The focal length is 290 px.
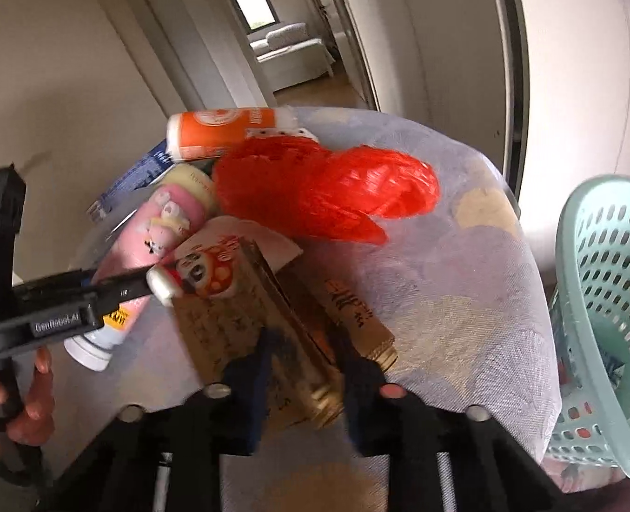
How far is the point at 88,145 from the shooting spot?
1.902 feet

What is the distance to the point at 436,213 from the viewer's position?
177mm

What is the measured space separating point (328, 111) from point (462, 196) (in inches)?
8.03

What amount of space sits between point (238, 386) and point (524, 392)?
124 millimetres

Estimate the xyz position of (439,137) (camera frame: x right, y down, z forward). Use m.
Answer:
(0.113, -0.108, 0.227)

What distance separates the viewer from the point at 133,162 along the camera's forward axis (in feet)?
2.52

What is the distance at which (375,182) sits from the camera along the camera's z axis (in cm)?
13.9

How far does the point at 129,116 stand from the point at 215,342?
100.0 cm

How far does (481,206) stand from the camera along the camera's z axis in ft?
0.55

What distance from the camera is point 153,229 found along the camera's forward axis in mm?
183

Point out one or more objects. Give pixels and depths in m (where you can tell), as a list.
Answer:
- tan printed carton [260, 320]: 0.124 m
- pale patterned cloth [469, 320]: 0.127 m
- open doorway [288, 50]: 3.011 m
- light green perforated basket [622, 329]
- red plastic bag [325, 190]: 0.143 m

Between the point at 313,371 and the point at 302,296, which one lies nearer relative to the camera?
the point at 313,371

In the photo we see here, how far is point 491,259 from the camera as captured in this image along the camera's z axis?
0.14 metres

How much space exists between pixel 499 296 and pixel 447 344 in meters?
0.04

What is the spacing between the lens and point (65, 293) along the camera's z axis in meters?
0.11

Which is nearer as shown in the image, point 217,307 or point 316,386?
point 316,386

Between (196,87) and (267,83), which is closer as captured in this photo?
(196,87)

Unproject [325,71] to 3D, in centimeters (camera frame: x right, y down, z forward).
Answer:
(15.8, -241.1, 318.3)
